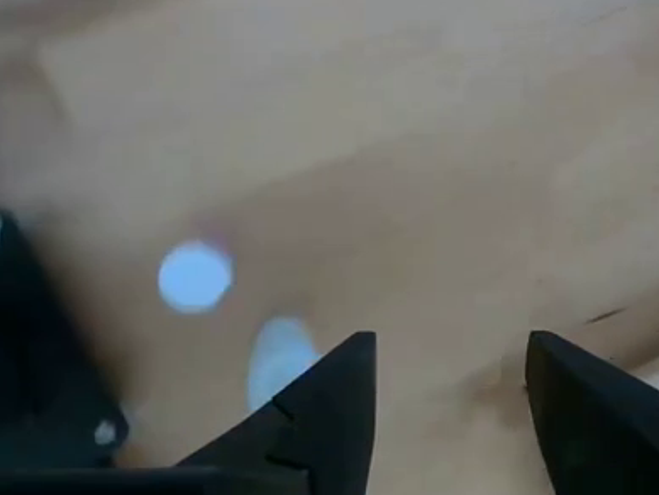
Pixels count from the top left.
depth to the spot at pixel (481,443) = 32.7 centimetres
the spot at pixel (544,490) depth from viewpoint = 33.6 centimetres
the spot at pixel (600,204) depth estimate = 30.6 centimetres
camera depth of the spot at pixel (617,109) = 29.7 centimetres
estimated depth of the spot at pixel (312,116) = 28.9 centimetres
